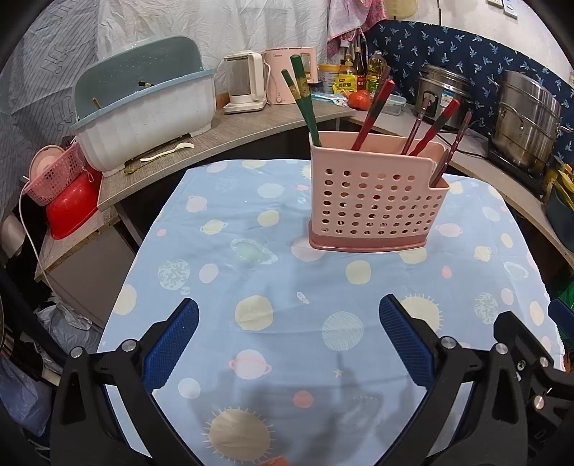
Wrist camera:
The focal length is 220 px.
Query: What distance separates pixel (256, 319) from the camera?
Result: 0.238 m from the camera.
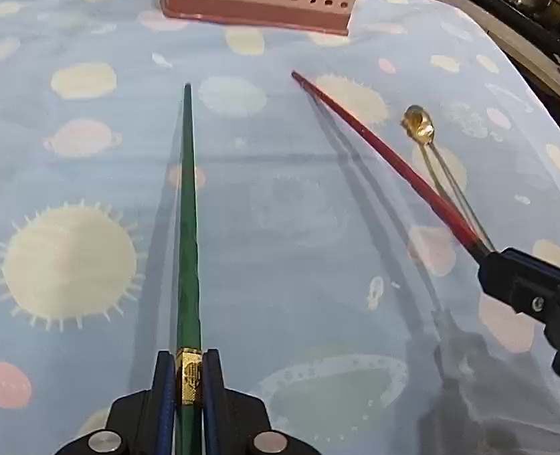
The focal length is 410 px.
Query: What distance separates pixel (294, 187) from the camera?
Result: 0.231 m from the camera.
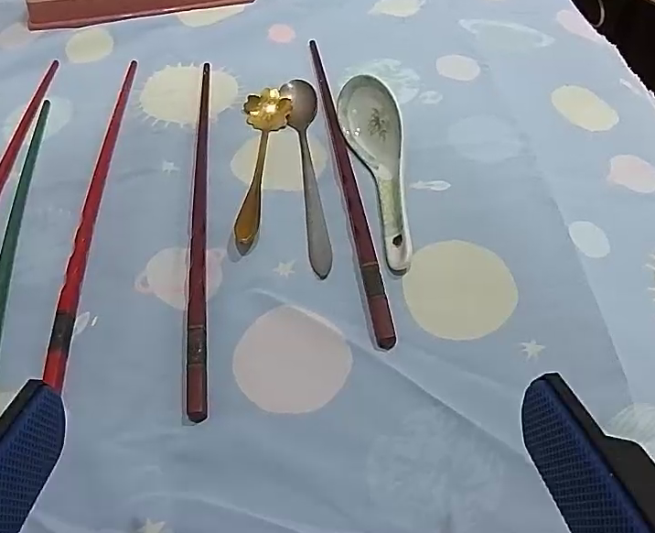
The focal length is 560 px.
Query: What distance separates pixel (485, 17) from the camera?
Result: 0.396 m from the camera.
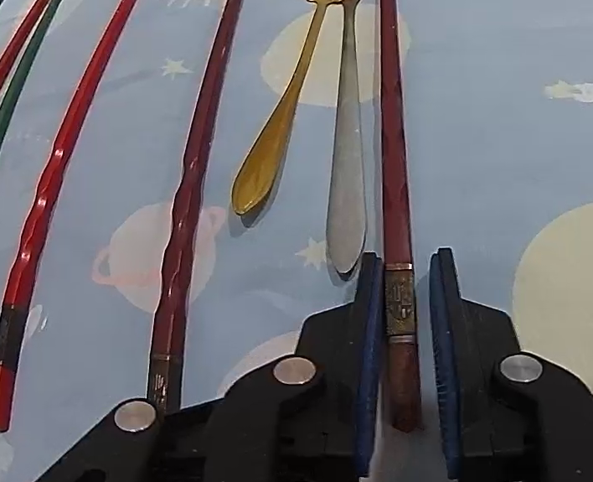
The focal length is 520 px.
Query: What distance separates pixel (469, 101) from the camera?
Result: 0.145 m from the camera.
